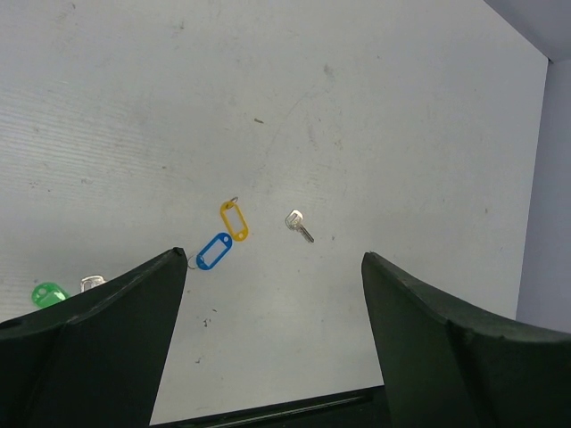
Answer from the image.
<question>Which way, and how far, should the hand shift sideways to be centered on the yellow-orange key tag @ (233,218) (centimetres)? Answer in JSON. Positive means right.</question>
<answer>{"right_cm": -5.5}</answer>
<question>To get my fingers lined up with the green tag @ (48,293), which way and how far do I move sideways (centimetres)? Answer in JSON. Positive means right.</question>
<answer>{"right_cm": -20.5}</answer>
<question>Distance of the silver key @ (294,220) from the gripper fingertips (centimetres)? Answer in JSON.</question>
<answer>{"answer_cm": 29.9}</answer>
<question>Estimate how much forward motion is left before the fingertips come level with the yellow-orange key tag @ (233,218). [centimetres] Answer in JSON.</question>
<answer>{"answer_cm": 17.2}</answer>
<question>How far ahead of your fingertips is the green tag @ (48,293), counting only the way the gripper faces (centimetres)? Answer in JSON.</question>
<answer>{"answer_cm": 5.8}</answer>
